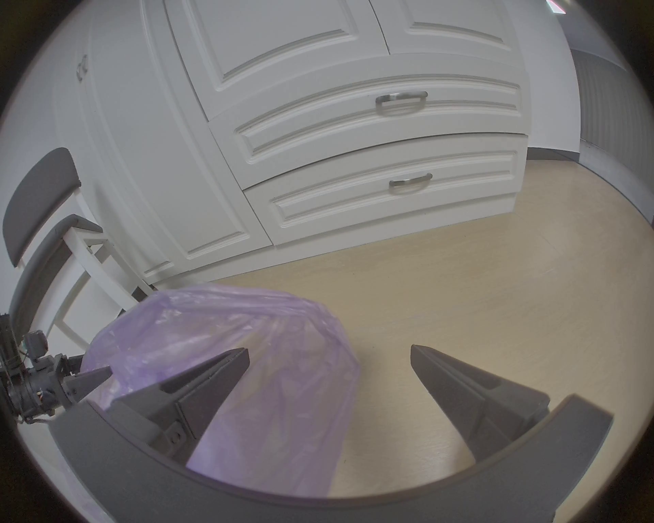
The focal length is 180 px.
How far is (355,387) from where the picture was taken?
10.12 inches

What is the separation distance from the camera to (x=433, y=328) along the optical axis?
0.935ft

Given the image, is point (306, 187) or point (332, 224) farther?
point (332, 224)

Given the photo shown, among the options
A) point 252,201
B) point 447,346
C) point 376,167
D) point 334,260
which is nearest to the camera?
point 447,346

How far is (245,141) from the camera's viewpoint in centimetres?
31.7

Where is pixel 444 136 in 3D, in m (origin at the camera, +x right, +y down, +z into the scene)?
(0.263, -0.281, 0.296)

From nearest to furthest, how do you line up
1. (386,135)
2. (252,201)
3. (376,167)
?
(386,135)
(376,167)
(252,201)

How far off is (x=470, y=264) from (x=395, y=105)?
385 mm

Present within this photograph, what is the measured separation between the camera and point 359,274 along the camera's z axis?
442 mm

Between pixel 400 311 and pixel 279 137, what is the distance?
17.21 inches

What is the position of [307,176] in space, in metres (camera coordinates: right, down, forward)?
(-0.044, -0.197, 0.381)

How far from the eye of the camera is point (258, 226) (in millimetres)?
470

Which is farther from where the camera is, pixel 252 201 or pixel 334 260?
pixel 334 260

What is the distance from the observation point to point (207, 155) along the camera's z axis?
329 mm

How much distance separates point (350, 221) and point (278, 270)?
0.910 ft

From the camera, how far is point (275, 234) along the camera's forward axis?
489 mm

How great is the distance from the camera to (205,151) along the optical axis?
323 mm

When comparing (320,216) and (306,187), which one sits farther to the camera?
(320,216)

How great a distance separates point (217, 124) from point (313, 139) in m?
0.220

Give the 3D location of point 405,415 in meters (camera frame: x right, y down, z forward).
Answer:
(0.119, 0.230, 0.200)

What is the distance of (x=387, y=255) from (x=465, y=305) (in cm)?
22.8

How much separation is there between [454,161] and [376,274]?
341 mm

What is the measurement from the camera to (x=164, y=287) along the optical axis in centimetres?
69.1
